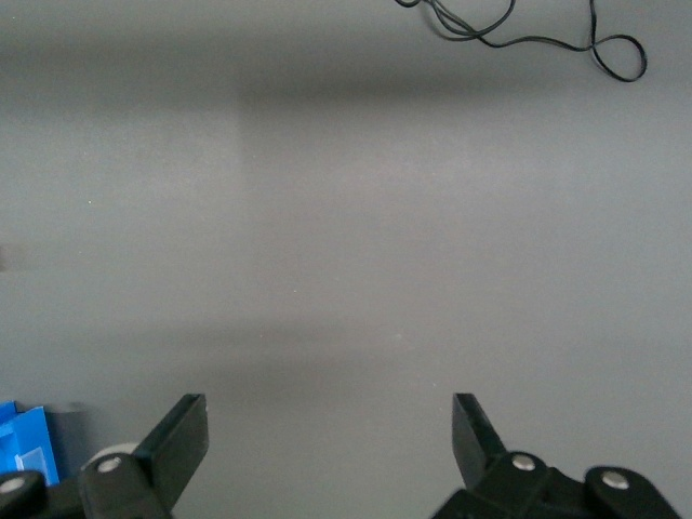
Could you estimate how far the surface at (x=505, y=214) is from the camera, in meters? approximately 0.555 meters
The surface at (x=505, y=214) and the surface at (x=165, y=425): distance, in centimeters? approximately 51.6 centimeters
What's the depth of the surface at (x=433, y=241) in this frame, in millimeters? approximately 561 millimeters
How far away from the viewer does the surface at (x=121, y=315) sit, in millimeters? approximately 581 millimeters
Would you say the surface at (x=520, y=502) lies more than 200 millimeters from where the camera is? nope
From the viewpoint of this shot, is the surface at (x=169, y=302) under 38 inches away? yep
